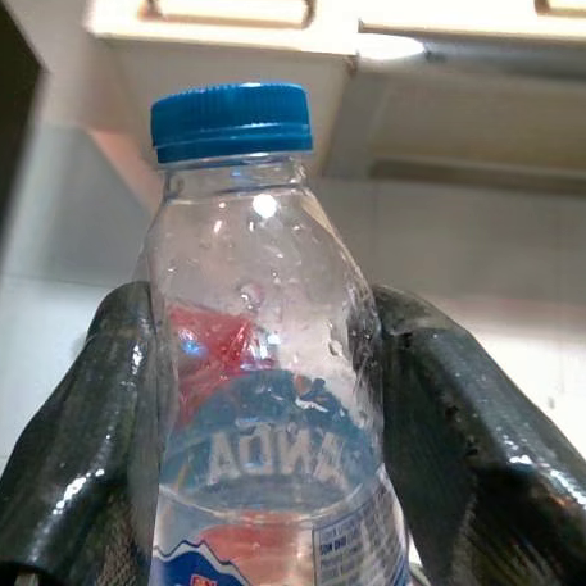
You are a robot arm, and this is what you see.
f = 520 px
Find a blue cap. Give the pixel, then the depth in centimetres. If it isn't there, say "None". 232,118, 8.1cm
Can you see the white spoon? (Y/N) N
